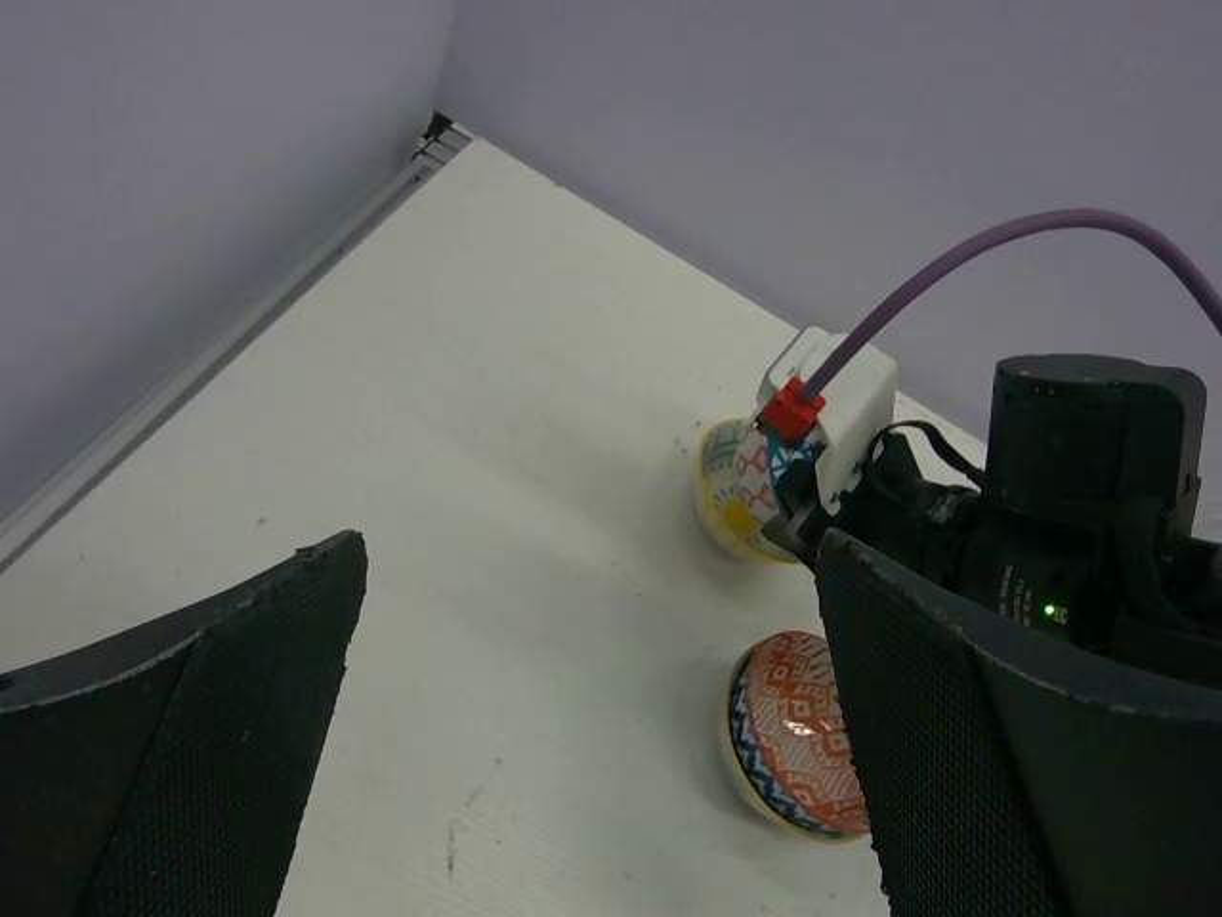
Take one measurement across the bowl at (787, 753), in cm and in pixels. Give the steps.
Real size ≈ 10.5 cm
Edge pixels: (761, 642), (807, 837)
Size in the image = √((807 − 761)² + (837 − 642)²) = 200 px
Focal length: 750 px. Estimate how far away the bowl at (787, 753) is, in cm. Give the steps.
Distance = focal length × real size ÷ size in the image = 750 × 10.5 ÷ 200 = 39.4 cm
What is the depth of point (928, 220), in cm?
68.0
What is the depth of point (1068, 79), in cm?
57.7
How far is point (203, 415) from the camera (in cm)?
45.0
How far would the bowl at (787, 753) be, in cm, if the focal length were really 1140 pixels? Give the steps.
Distance = focal length × real size ÷ size in the image = 1140 × 10.5 ÷ 200 = 59.9 cm
